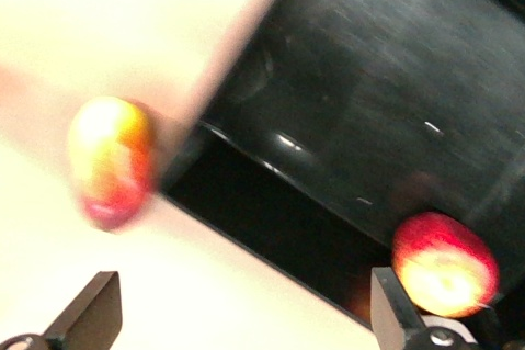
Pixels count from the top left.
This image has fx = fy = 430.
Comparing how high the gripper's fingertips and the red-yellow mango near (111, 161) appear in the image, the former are lower.
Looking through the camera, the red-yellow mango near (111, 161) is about 34.7 cm away.
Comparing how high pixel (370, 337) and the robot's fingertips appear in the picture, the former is lower.
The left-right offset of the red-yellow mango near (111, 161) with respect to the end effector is 12.4 cm left.
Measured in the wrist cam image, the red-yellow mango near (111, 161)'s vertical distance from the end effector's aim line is 1.0 cm up.
